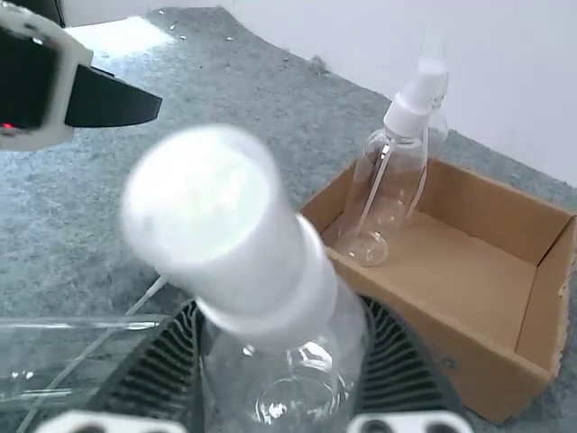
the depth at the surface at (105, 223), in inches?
11.4
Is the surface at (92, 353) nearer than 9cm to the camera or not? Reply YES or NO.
NO
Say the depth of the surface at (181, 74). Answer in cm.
48.3
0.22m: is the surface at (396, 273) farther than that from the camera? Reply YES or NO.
YES
